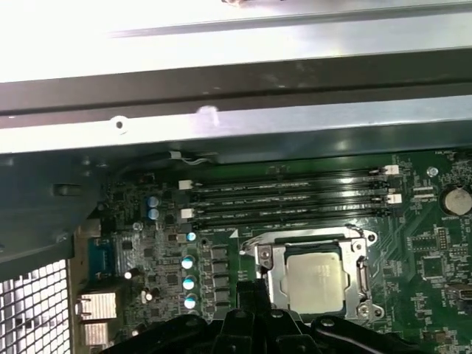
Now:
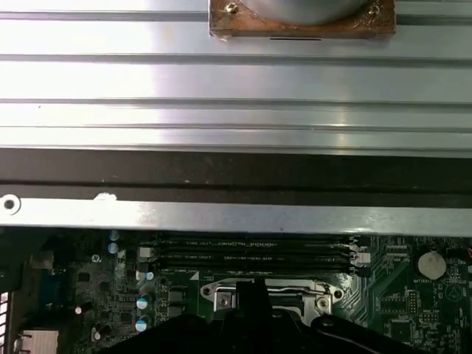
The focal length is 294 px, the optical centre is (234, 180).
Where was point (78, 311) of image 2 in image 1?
[128, 276]
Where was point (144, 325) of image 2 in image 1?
[191, 283]
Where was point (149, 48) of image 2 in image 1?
[162, 19]
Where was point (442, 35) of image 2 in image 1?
out of view
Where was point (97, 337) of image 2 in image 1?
[149, 298]
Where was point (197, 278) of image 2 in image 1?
[236, 235]
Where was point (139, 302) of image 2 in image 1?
[184, 263]
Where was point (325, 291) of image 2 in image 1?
[360, 236]
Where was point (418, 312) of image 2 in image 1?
[448, 247]
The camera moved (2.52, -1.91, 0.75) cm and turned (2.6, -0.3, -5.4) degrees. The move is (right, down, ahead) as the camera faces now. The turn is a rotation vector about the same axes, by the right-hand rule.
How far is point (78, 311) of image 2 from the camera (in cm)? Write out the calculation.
In image 1: (128, 276)
Lens distortion: small
Corrected for the turn = (128, 276) rotated by (-2.6, 0.3, 5.4) degrees = (119, 280)
Disparity in x = 119 - 78 = 41 px
Pixels from centre = 119 - 234 = -115 px
Depth = (focal length * move right - pixels from centre * move ahead) / disparity = (294 * 2.52 - (-115) * 0.75) / 41 = (740.88 - (-86.25)) / 41 = 827.13 / 41 = 20.2 cm
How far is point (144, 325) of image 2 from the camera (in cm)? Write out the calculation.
In image 1: (191, 283)
Lens distortion: small
Corrected for the turn = (191, 283) rotated by (-2.6, 0.3, 5.4) degrees = (182, 294)
Disparity in x = 182 - 144 = 38 px
Pixels from centre = 182 - 234 = -52 px
Depth = (focal length * move right - pixels from centre * move ahead) / disparity = (294 * 2.52 - (-52) * 0.75) / 38 = (740.88 - (-39)) / 38 = 779.88 / 38 = 20.5 cm
